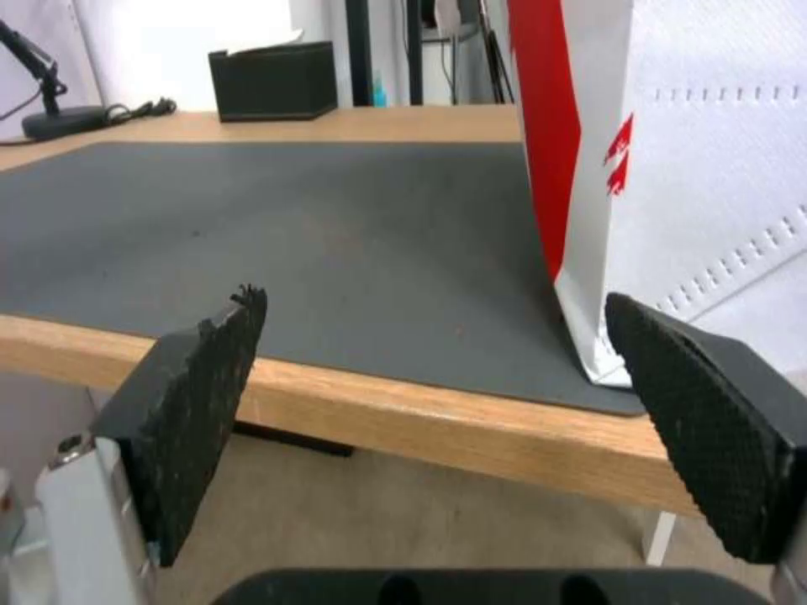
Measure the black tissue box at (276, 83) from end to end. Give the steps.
Actual size ≈ 22.9 cm
Edges: (215, 89), (334, 78)
Size in pixels = √((334 − 215)² + (89 − 78)²) = 120 px
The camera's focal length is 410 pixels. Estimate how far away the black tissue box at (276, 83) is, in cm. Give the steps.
Distance = focal length × actual size / size in pixels = 410 × 22.9 / 120 = 78.2 cm
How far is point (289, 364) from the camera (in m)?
0.247
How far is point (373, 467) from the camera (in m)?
1.215
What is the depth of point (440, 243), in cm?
34.1
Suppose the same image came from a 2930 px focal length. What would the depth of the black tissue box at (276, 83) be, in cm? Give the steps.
Distance = focal length × actual size / size in pixels = 2930 × 22.9 / 120 = 559.1 cm
